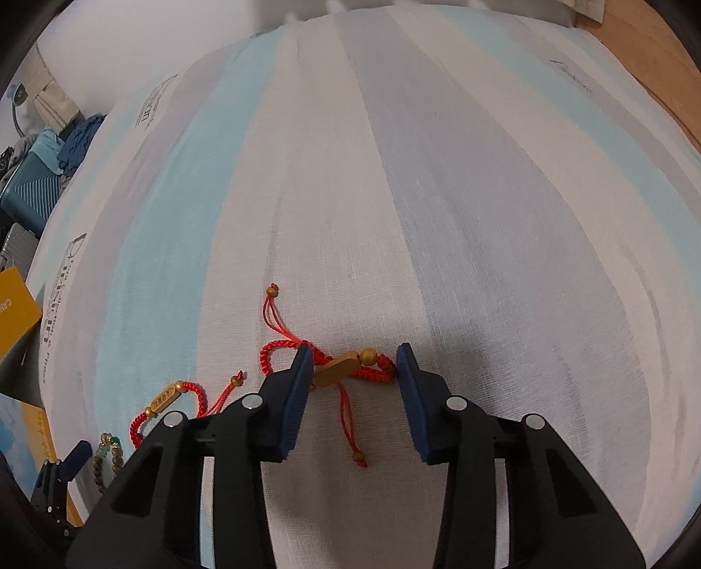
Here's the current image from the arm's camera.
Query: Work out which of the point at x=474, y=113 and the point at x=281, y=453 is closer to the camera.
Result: The point at x=281, y=453.
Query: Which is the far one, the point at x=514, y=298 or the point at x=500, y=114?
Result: The point at x=500, y=114.
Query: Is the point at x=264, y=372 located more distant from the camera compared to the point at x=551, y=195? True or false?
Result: False.
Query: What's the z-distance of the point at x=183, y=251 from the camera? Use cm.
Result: About 19.8 cm.
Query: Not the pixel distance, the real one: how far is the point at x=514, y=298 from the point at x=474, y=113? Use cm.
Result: About 22.3 cm.
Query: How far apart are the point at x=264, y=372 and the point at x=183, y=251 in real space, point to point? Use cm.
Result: About 14.0 cm.
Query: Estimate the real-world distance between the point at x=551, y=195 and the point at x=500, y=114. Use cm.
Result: About 13.6 cm.
